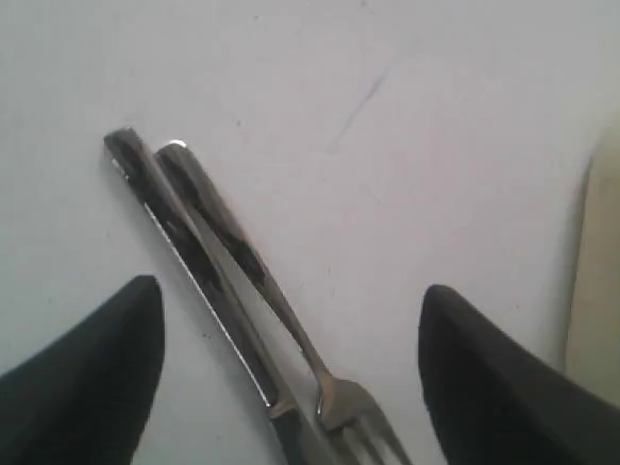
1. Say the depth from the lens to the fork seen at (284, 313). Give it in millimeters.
about 194 mm
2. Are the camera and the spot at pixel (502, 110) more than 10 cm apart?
yep
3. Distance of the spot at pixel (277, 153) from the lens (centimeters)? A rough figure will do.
about 20 cm
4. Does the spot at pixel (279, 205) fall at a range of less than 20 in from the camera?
yep
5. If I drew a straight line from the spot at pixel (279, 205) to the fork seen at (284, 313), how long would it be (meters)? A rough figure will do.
about 0.04 m
